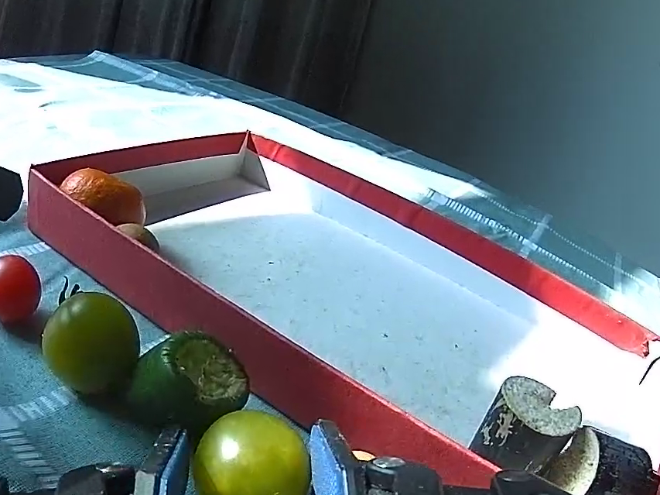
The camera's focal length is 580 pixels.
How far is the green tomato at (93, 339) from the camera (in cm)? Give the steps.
Physical size ≈ 3.5 cm
Edge pixels: (69, 389), (114, 298)
Apparent size = √((114 − 69)² + (389 − 298)²) = 102 px
Depth = focal length × physical size ÷ apparent size = 580 × 3.5 ÷ 102 = 19.9 cm
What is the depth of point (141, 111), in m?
0.510
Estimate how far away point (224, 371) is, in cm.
18.5
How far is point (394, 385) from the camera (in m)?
0.245
